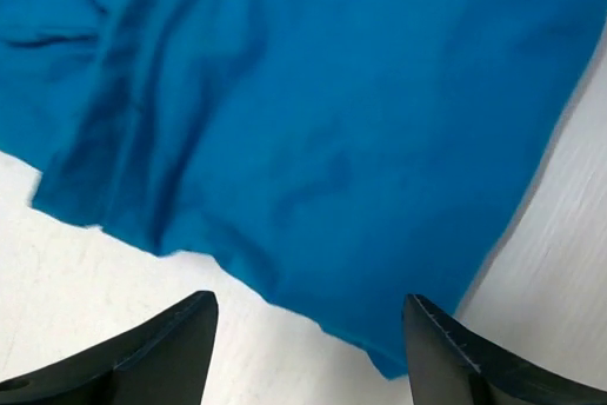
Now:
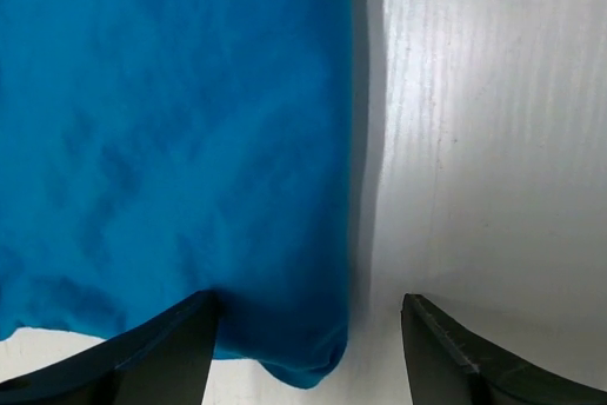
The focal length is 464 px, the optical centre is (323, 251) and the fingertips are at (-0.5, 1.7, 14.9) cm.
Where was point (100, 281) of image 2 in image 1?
[266, 240]
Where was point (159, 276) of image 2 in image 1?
[325, 256]
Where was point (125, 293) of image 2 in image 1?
[286, 258]
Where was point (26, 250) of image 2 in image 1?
[214, 193]
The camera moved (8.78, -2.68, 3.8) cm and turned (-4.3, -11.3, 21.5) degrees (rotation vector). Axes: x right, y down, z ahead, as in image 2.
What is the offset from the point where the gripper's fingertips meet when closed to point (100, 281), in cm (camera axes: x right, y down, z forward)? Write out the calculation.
Match in image 1: (266, 240)
Lens distortion: small
With the camera's turn undone = (266, 240) rotated by (4.3, 11.3, -21.5) degrees = (349, 211)
Shift in x = 349 - 100 = 249 px
Pixels from centre = 349 - 323 = 26 px
Depth = (focal length * move right - pixels from centre * move ahead) / shift = (464 * 8.78 - 26 * 3.8) / 249 = (4073.92 - 98.8) / 249 = 3975.12 / 249 = 16.0 cm
Right of the camera = (x - centre x) * depth / focal length = (100 - 323) * 16.0 / 464 = -7.7 cm
Down from the camera = (y - centre y) * depth / focal length = (281 - 251) * 16.0 / 464 = 1.0 cm
From the fingertips = (right, down, depth) - fingertips = (-7.7, 1.0, 16.0) - (-0.5, 1.7, 14.9) = (-7.2, -0.7, 1.1) cm
Would the fingertips close on that exact spot? no
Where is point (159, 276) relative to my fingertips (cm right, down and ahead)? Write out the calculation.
Match in image 1: (325, 256)
Lens distortion: small
With the camera's turn undone = (325, 256) rotated by (4.3, 11.3, -21.5) degrees = (411, 203)
Shift in x = 411 - 159 = 252 px
Pixels from centre = 411 - 323 = 88 px
Depth = (focal length * move right - pixels from centre * move ahead) / shift = (464 * 8.78 - 88 * 3.8) / 252 = (4073.92 - 334.4) / 252 = 3739.52 / 252 = 14.8 cm
Right of the camera = (x - centre x) * depth / focal length = (159 - 323) * 14.8 / 464 = -5.2 cm
Down from the camera = (y - centre y) * depth / focal length = (276 - 251) * 14.8 / 464 = 0.8 cm
From the fingertips = (right, down, depth) - fingertips = (-5.2, 0.8, 14.8) - (-0.5, 1.7, 14.9) = (-4.7, -0.9, -0.1) cm
Would the fingertips close on that exact spot? maybe
